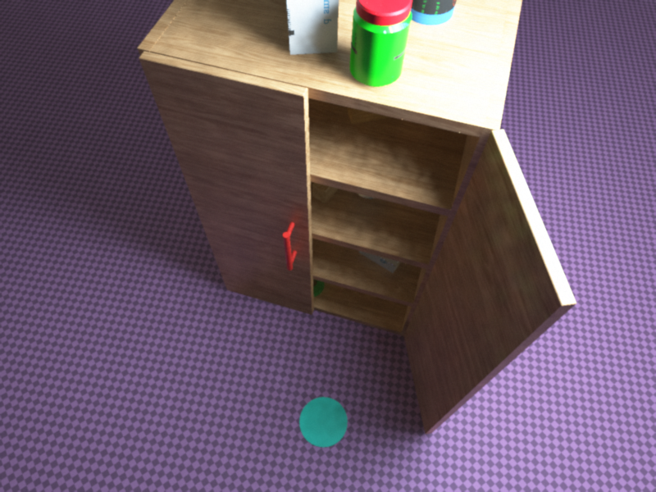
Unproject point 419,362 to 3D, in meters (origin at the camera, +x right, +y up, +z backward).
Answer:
(0.187, -0.239, -1.004)

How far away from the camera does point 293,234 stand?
85.6 centimetres

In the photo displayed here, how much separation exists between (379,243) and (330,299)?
0.339m

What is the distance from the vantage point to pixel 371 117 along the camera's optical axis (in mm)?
770

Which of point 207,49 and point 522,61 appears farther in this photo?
point 522,61

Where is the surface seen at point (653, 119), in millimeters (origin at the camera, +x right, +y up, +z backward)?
(988, 385, -1490)

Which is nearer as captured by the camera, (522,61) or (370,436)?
(370,436)

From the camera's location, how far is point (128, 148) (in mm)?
1404

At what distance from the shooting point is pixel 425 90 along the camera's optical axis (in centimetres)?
58.0

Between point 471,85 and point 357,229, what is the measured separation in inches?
13.66

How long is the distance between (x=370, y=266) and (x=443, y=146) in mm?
340

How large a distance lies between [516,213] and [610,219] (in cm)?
96.5

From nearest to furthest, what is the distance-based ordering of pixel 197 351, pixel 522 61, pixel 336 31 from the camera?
pixel 336 31 → pixel 197 351 → pixel 522 61

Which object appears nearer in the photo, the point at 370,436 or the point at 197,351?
the point at 370,436

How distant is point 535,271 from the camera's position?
48.6cm

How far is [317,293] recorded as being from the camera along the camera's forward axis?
115.3cm

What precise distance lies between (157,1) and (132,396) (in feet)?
4.586

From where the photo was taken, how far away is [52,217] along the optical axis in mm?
1280

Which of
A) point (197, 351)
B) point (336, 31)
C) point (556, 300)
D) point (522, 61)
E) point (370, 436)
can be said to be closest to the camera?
point (556, 300)

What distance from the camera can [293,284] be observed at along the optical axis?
1.037m

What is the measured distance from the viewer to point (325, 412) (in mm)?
1038

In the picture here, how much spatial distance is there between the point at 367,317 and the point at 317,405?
0.742 ft

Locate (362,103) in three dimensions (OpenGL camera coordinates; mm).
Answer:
(40, 167, -577)
